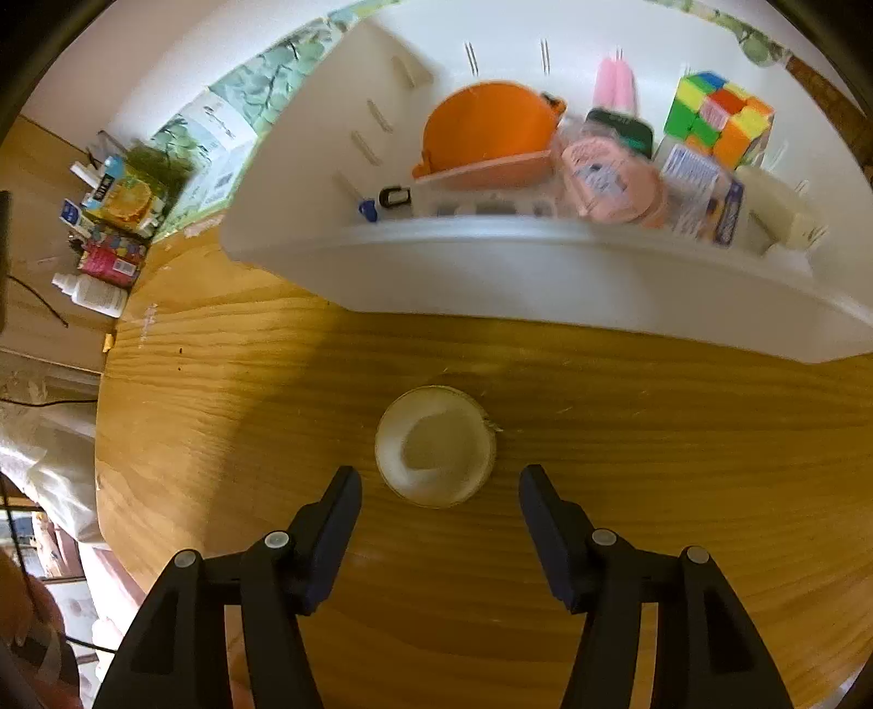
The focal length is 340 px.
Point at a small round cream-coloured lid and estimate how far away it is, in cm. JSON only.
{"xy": [435, 445], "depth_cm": 13.4}
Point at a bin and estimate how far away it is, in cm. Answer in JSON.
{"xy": [491, 262], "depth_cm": 9.2}
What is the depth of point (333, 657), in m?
0.15
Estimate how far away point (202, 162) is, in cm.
28.5
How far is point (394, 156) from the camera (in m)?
0.19
